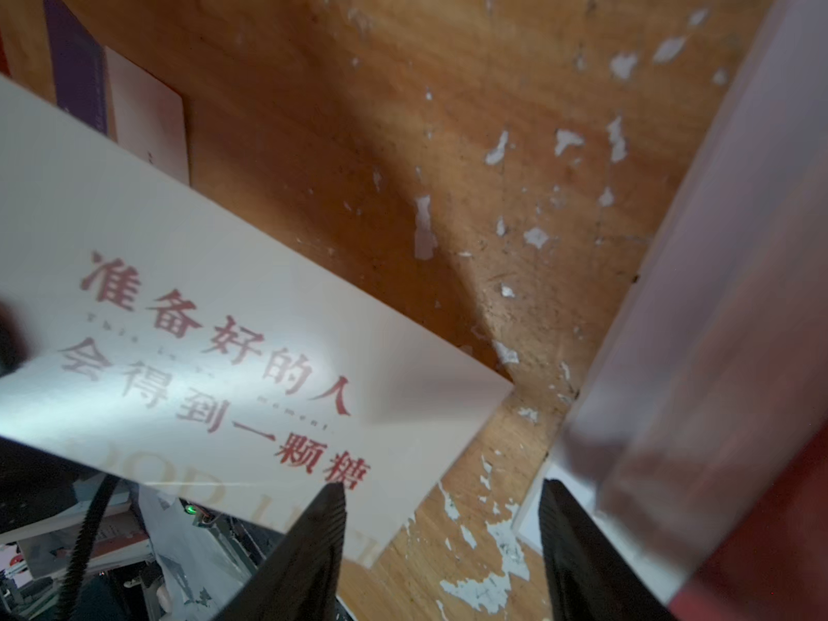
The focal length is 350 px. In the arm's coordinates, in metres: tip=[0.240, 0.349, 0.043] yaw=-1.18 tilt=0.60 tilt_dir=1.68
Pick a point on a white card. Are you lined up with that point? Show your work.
White card: pixel (204, 348)
Going straight down, the gripper lands at: (496, 440)
Error right in the image ≈ -0.061 m
Error up in the image ≈ 0.037 m
Image right, in the arm's axes = (cos(yaw), sin(yaw)) = (cos(-1.18), sin(-1.18)) = (0.381, -0.925)
Image up, in the arm's axes = (-sin(yaw), cos(yaw)) = (0.925, 0.381)
Move = error right × image right + error up × image up = -0.061 × (0.381, -0.925) + 0.037 × (0.925, 0.381) = (0.011, 0.071) m
New position = tip + move = (0.240, 0.349) + (0.011, 0.071) = (0.251, 0.420) m
Distance to move = √(0.011² + 0.071²) = 0.072 m
Lined up (within 0.02 m)? 0.072 ≥ 0.02, so no
